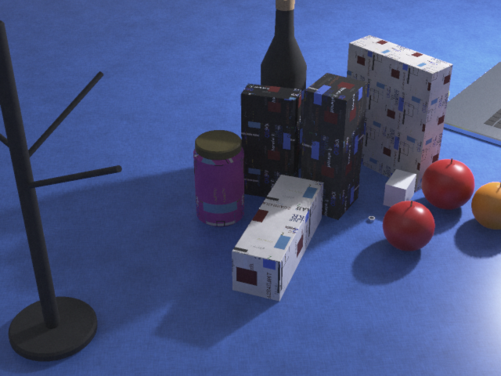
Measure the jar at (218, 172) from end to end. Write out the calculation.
Actual span: about 14.9 cm
Opposite edges: (218, 130), (218, 226)
Span in pixels = 226 - 130 = 96 px
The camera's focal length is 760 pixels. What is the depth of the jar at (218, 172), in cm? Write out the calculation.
Depth = focal length * actual span / span in pixels = 760 * 14.9 / 96 = 118.0 cm
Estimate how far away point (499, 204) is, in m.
1.134
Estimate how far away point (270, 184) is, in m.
1.239
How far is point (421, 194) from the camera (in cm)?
126.1
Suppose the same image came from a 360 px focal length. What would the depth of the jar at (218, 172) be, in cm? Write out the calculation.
Depth = focal length * actual span / span in pixels = 360 * 14.9 / 96 = 55.9 cm
